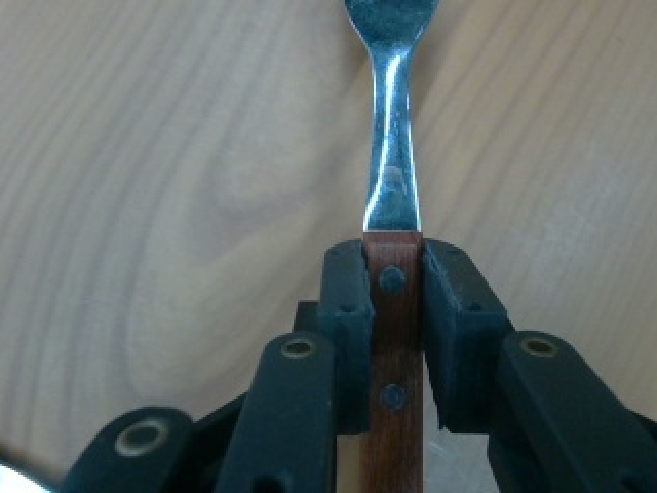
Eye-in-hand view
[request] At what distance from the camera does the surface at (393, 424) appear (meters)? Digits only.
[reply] 0.090
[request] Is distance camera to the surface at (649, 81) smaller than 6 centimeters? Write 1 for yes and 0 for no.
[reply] 0
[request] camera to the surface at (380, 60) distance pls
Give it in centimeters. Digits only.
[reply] 9.6
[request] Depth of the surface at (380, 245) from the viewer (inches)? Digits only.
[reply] 3.6
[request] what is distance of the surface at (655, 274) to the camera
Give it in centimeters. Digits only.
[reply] 12.3
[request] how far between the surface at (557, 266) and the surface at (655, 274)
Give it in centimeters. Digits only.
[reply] 3.0
